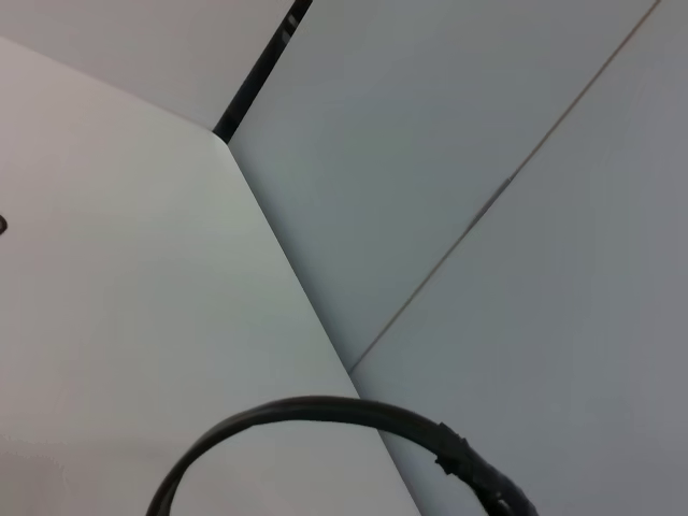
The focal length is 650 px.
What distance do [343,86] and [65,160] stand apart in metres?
0.274

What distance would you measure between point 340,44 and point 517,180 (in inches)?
11.50

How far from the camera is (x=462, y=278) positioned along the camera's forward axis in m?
0.487

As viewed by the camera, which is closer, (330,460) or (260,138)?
(330,460)

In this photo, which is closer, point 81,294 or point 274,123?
point 81,294

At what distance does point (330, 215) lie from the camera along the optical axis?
2.035 feet

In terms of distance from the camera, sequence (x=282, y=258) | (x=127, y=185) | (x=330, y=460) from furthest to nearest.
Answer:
(x=282, y=258) → (x=127, y=185) → (x=330, y=460)

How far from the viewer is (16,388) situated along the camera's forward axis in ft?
1.058

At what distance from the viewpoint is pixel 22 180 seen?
18.32 inches

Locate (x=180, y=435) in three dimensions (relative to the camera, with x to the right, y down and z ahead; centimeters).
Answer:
(-9.6, 9.9, 36.6)

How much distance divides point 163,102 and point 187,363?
1.375 ft

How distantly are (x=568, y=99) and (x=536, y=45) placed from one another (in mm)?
58

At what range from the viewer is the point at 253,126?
0.772 metres

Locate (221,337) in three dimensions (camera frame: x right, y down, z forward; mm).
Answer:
(-92, 55, 465)

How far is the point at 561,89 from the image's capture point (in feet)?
1.520

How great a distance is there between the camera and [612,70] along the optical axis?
43.8 cm

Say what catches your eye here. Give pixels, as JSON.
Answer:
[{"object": "handle", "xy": [323, 414]}]

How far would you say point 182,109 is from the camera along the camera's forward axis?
0.755 metres
